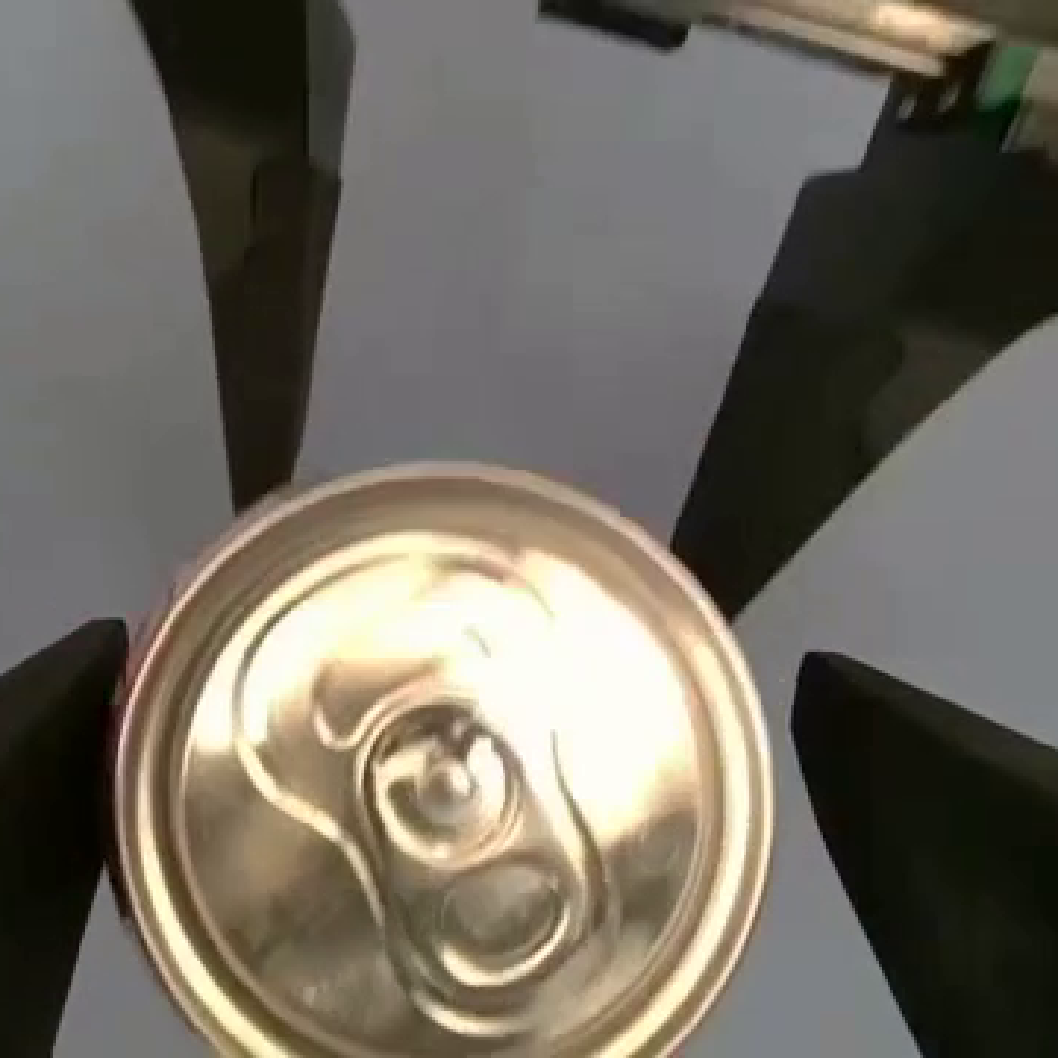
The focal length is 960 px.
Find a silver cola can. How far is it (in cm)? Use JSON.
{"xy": [439, 780], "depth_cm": 8.6}
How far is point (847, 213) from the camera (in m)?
0.129
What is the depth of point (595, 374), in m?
0.220
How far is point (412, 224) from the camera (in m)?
0.228
